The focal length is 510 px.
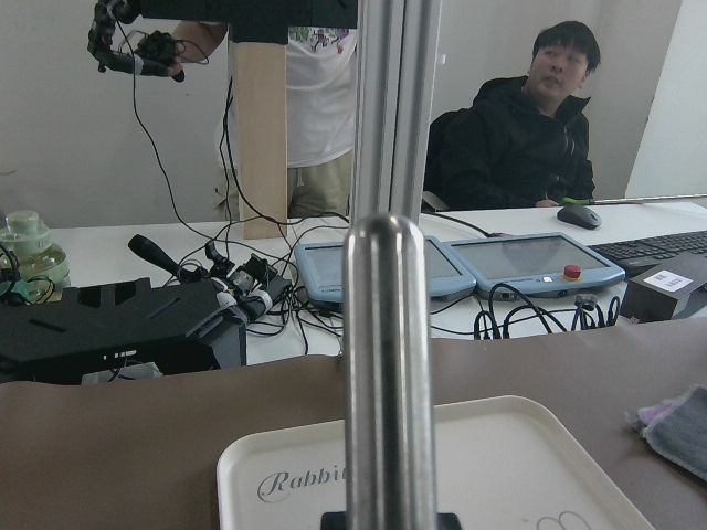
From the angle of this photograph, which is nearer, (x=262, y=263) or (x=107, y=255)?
(x=262, y=263)

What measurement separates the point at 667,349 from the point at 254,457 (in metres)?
0.497

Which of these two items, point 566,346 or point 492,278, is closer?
point 566,346

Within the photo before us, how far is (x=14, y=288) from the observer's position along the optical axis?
0.673 m

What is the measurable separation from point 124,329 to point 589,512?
477 millimetres

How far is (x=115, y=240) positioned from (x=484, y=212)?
2.848 ft

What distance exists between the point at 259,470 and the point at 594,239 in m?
1.015

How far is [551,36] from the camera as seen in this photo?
1519 millimetres

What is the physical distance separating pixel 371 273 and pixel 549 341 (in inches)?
22.34

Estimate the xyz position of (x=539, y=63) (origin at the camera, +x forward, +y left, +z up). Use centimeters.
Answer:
(157.4, -56.9, 62.8)

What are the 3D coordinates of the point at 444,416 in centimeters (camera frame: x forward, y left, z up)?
(48.3, -8.5, -14.0)

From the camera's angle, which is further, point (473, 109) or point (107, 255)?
point (473, 109)

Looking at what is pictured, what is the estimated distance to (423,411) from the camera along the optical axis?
0.315 feet

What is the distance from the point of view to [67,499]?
0.386 m

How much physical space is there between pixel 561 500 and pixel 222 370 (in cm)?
33.6

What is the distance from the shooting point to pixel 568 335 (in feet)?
2.071

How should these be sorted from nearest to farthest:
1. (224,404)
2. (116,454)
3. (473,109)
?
(116,454) < (224,404) < (473,109)

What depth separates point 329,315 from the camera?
84.1 cm

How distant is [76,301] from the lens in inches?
23.79

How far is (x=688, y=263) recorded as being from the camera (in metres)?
0.933

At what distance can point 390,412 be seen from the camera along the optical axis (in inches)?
3.69

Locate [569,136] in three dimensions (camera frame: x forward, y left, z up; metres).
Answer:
(1.679, -0.704, 0.431)

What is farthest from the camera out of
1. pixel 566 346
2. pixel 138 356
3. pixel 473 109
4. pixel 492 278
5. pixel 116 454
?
pixel 473 109
